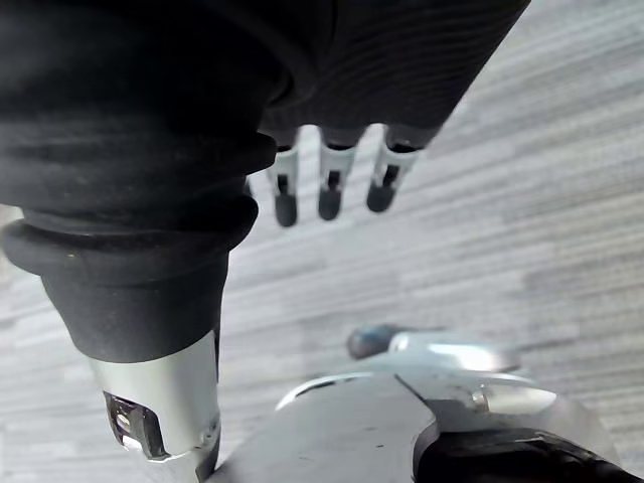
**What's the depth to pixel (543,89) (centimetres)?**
Approx. 53.2 centimetres.

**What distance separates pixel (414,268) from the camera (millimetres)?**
Approx. 544 millimetres.

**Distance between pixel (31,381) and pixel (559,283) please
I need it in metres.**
Approx. 1.245 metres.

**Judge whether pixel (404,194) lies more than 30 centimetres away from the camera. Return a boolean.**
True

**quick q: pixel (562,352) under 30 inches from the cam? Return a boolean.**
True

